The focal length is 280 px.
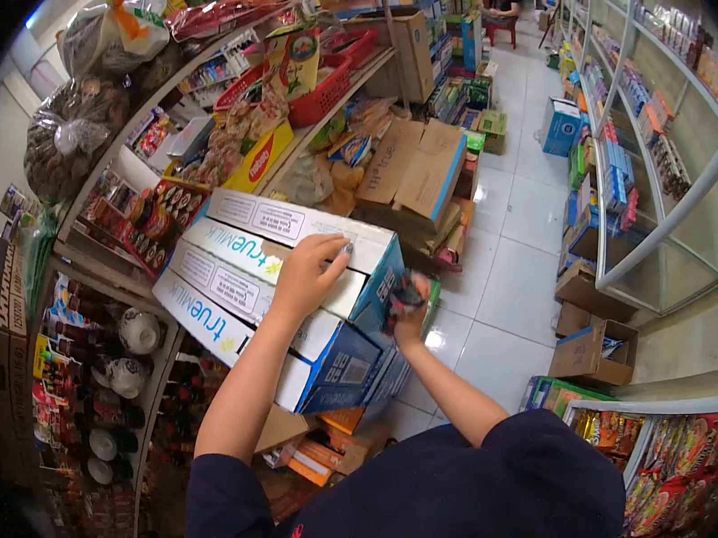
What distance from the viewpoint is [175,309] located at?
40.3 centimetres

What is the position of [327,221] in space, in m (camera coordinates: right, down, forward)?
(-0.046, -0.067, 0.391)

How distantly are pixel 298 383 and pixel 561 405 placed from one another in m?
0.854

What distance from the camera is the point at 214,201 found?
49.9cm

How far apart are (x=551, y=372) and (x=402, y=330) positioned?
105.6 centimetres

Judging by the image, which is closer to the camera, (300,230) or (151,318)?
(300,230)

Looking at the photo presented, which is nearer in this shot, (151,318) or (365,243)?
(365,243)

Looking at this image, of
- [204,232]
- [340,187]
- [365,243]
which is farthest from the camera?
[340,187]

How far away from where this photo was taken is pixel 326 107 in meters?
0.688

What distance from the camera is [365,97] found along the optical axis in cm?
115.1

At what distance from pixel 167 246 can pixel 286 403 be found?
0.505 m

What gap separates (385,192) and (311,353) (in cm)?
74.4

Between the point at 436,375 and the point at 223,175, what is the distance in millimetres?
591

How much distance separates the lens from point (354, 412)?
81.2 centimetres

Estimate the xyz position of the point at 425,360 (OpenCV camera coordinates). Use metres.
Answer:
(0.106, 0.148, 0.418)

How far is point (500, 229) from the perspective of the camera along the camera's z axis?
134.9 cm

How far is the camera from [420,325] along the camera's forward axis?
1.398 ft

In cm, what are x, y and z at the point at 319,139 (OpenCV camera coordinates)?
(-16.2, -51.7, 100.9)

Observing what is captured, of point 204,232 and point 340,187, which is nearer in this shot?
point 204,232

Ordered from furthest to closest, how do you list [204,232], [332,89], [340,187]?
[340,187] → [332,89] → [204,232]

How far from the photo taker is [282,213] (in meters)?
0.426

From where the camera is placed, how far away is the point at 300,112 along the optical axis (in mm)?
661

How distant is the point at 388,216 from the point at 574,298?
0.886 m
